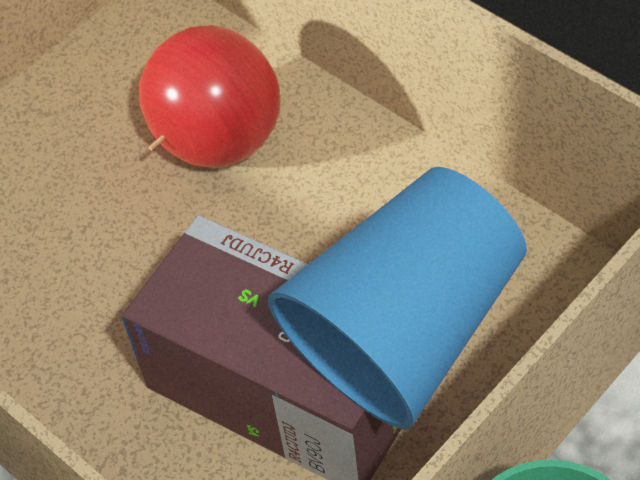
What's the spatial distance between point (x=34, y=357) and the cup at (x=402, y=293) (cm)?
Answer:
25.2 centimeters
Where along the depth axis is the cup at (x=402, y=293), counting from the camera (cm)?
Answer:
56.3 centimeters
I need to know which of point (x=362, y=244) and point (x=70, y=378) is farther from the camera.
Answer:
Point (x=70, y=378)
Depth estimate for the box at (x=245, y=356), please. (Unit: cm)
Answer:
64.1 centimeters
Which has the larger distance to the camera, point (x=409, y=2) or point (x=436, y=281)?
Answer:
Point (x=409, y=2)
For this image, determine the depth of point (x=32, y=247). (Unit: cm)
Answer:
77.3 centimeters
